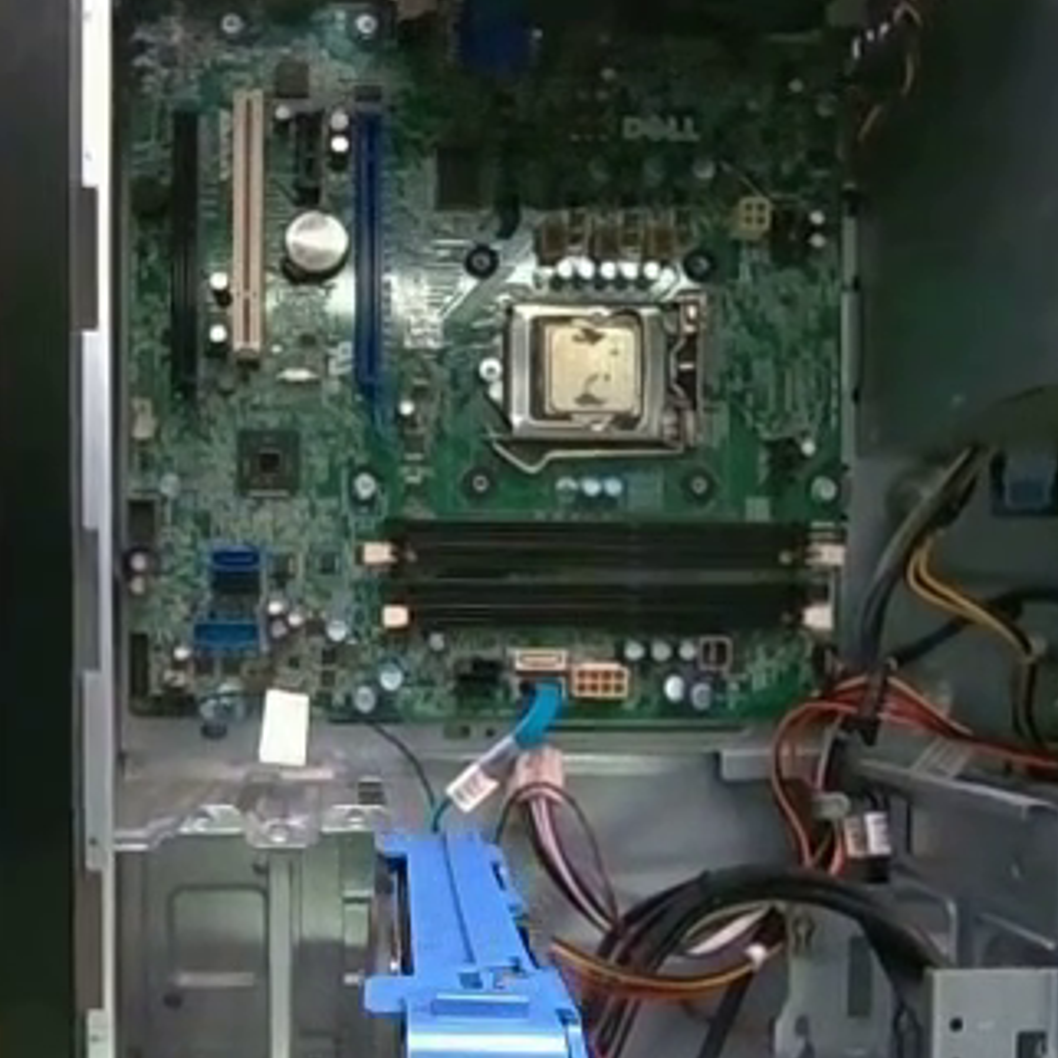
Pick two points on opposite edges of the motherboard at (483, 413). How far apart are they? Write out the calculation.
Actual size ≈ 23.2 cm
Edges: (483, 27), (483, 717)
Size in the image = 717 − 27 = 690 px
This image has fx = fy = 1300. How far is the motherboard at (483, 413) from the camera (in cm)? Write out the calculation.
Depth = focal length × actual size / size in the image = 1300 × 23.2 / 690 = 43.7 cm
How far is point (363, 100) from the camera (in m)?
0.441
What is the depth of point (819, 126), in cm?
44.5
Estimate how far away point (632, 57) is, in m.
0.443
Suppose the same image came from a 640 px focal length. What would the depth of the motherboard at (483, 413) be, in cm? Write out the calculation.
Depth = focal length × actual size / size in the image = 640 × 23.2 / 690 = 21.5 cm
